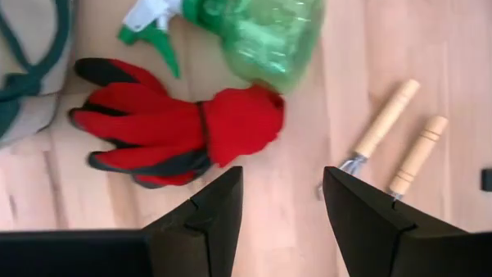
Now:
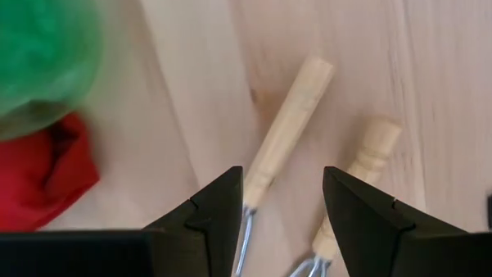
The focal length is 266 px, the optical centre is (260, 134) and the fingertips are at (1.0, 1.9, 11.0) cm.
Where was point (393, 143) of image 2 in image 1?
[443, 127]
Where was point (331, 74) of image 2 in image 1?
[418, 88]
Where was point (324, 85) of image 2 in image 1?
[414, 94]
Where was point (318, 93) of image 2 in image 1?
[410, 97]
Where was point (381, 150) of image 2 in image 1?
[435, 130]
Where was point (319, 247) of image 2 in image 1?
[396, 185]
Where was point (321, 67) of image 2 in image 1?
[414, 84]
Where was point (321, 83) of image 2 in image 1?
[413, 92]
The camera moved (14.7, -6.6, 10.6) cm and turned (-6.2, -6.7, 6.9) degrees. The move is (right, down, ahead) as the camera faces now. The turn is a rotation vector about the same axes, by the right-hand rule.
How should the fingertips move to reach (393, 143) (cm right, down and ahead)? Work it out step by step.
Match in image 1: (443, 127)
Lens distortion: small
Corrected for the turn = (443, 127) rotated by (6.2, 6.7, -6.9) degrees = (492, 69)
Parallax in x = 492 - 393 = 99 px
Pixels from centre = 492 - 260 = 232 px
Depth = (focal length * move right - pixels from centre * move ahead) / parallax = (266 * 14.7 - 232 * 10.6) / 99 = (3910.2 - 2459.2) / 99 = 1451 / 99 = 14.7 cm
Right of the camera = (x - centre x) * depth / focal length = (393 - 260) * 14.7 / 266 = 7.3 cm
Down from the camera = (y - centre y) * depth / focal length = (143 - 134) * 14.7 / 266 = 0.5 cm
From the fingertips = (right, down, depth) - fingertips = (7.3, 0.5, 14.7) - (1.0, 1.9, 11.0) = (6.3, -1.4, 3.7) cm
Would the fingertips close on that exact spot? no
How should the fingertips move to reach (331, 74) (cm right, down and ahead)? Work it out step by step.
Match in image 1: (418, 88)
Lens distortion: small
Corrected for the turn = (418, 88) rotated by (6.2, 6.7, -6.9) degrees = (460, 29)
Parallax in x = 460 - 331 = 129 px
Pixels from centre = 460 - 260 = 200 px
Depth = (focal length * move right - pixels from centre * move ahead) / parallax = (266 * 14.7 - 200 * 10.6) / 129 = (3910.2 - 2120) / 129 = 1790.2 / 129 = 13.9 cm
Right of the camera = (x - centre x) * depth / focal length = (331 - 260) * 13.9 / 266 = 3.7 cm
Down from the camera = (y - centre y) * depth / focal length = (74 - 134) * 13.9 / 266 = -3.1 cm
From the fingertips = (right, down, depth) - fingertips = (3.7, -3.1, 13.9) - (1.0, 1.9, 11.0) = (2.7, -5.0, 2.9) cm
Would the fingertips close on that exact spot? no
